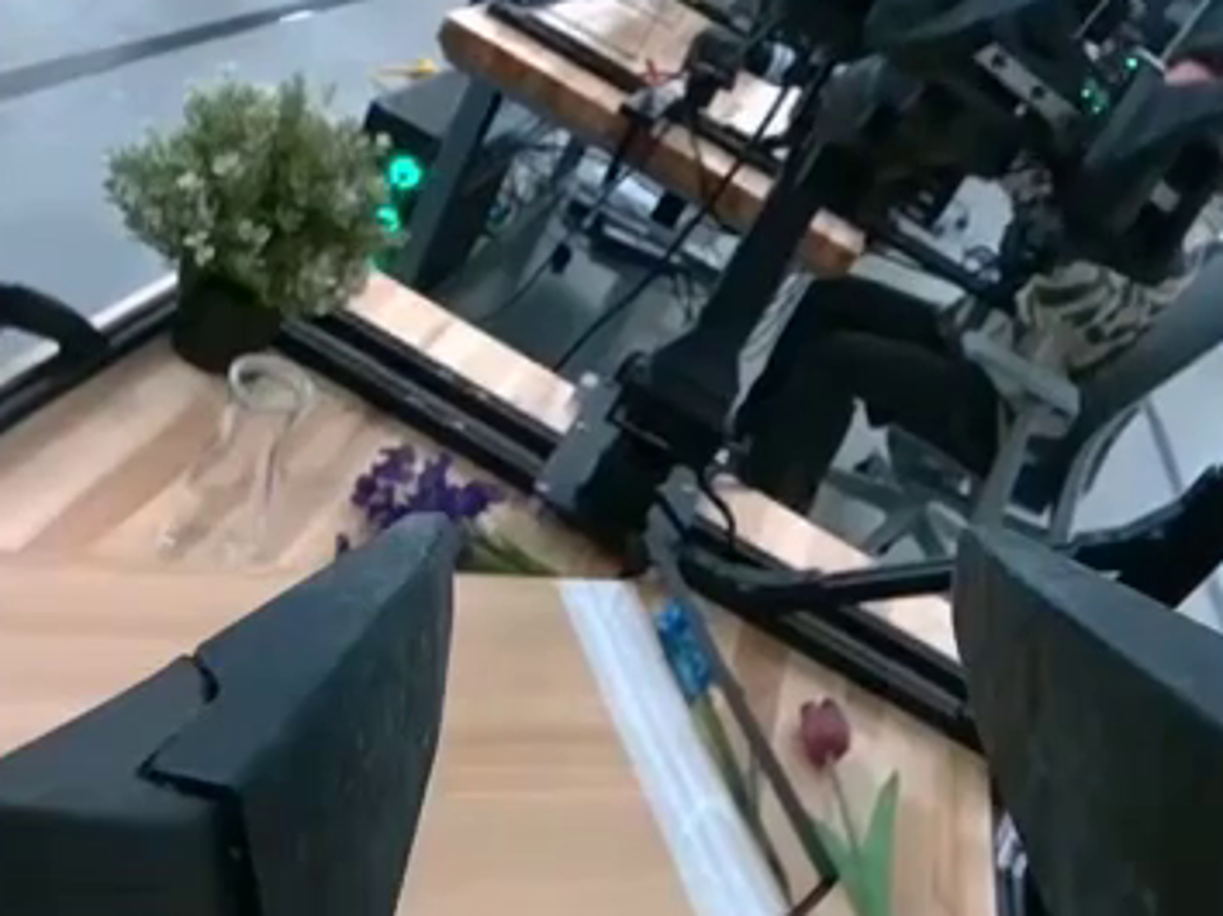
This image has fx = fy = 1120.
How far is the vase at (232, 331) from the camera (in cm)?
80.5
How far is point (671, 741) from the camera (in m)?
0.54
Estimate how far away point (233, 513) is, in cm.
72.7
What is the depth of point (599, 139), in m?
1.77
